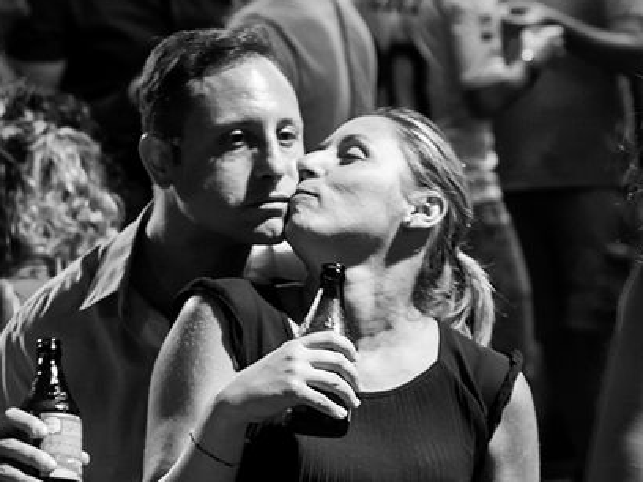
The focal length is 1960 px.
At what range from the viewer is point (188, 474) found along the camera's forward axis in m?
2.63

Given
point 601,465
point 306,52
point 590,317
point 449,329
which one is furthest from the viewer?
point 590,317

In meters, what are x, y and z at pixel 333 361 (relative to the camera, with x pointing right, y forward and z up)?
(0.02, 2.53, -0.16)

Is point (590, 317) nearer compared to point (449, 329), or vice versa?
point (449, 329)

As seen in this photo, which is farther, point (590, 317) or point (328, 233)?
point (590, 317)

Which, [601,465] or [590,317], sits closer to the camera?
[601,465]

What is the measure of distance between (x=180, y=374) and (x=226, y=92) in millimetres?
629

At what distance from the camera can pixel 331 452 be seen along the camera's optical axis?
272 centimetres

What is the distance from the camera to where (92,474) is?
3264mm

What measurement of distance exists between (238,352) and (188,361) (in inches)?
2.9

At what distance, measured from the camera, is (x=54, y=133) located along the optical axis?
14.2 feet

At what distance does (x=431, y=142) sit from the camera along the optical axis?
304 centimetres

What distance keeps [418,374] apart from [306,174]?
0.37m

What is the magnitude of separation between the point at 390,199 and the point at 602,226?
3875 mm

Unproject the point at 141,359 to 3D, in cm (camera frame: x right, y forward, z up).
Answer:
(-30, 325, -20)

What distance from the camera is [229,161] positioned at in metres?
3.22

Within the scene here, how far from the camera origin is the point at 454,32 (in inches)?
246

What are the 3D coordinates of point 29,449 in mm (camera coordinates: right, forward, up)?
(-399, 2713, -286)

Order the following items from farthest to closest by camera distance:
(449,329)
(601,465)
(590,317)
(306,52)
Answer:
1. (590,317)
2. (306,52)
3. (449,329)
4. (601,465)

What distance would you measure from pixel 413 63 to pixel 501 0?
0.61 meters

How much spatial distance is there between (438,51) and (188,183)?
315cm

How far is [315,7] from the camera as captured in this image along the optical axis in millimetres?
4924

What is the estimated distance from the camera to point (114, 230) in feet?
14.2
